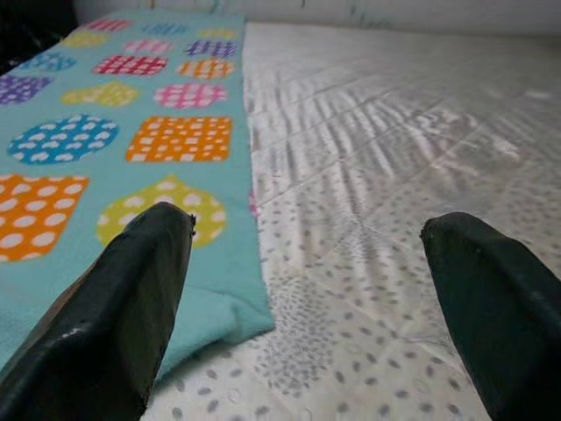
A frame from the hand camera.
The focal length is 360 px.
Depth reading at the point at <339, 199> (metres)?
Depth: 0.436 m.

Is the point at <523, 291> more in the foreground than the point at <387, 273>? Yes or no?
yes

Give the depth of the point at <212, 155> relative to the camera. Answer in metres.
0.490 m.

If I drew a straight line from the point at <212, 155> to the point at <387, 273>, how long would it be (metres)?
Just about 0.279 m.

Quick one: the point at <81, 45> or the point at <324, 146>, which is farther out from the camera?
That's the point at <81, 45>.

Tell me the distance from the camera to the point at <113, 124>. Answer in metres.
I'd estimate 0.550 m.

